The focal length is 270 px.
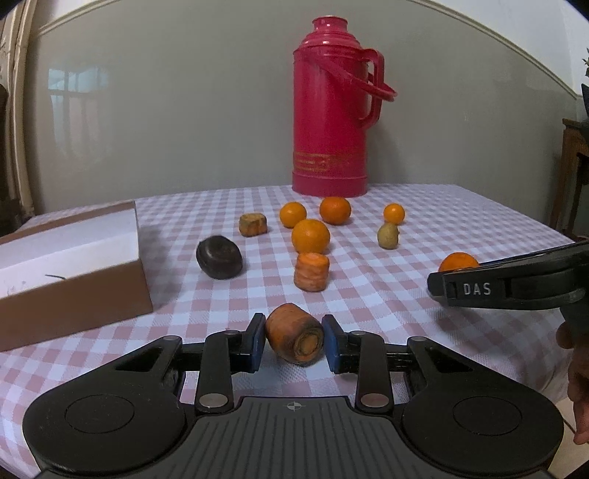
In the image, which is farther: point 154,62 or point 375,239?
point 154,62

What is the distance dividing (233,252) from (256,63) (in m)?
0.48

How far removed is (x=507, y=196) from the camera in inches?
29.04

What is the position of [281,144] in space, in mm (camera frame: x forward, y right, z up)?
(576, -28, 244)

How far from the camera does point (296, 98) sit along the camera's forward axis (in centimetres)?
45.5

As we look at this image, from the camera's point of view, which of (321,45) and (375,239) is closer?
(375,239)

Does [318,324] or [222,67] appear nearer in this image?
[318,324]

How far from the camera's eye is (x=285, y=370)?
146 millimetres

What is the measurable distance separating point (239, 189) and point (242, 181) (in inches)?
2.13

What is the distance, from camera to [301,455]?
4.3cm

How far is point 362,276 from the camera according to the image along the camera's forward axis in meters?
0.24

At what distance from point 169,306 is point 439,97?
2.511 feet

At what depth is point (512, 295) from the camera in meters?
0.10

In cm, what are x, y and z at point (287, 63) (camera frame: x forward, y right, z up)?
(49.7, -1.5, 41.9)

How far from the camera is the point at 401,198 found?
500 millimetres

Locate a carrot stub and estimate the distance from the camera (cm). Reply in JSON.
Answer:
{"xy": [295, 339], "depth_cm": 13.0}

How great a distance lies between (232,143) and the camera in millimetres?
557

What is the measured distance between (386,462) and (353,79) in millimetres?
446
